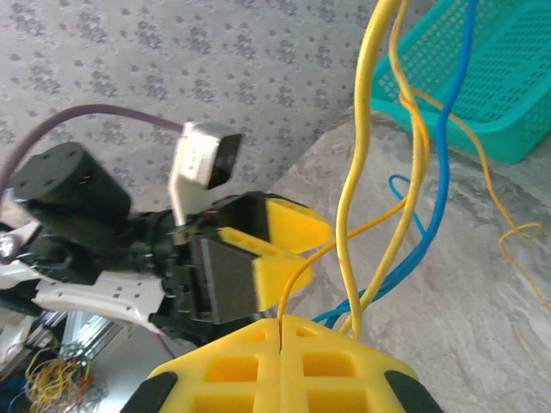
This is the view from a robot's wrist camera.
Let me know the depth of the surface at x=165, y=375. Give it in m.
0.063 metres.
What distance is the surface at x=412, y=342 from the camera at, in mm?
358 millimetres.
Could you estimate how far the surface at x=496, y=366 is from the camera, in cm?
30.0 centimetres.
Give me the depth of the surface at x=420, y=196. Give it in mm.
461 millimetres.
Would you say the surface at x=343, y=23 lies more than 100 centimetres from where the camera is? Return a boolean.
False
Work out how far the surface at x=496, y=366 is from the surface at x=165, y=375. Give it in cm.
34.2 centimetres.
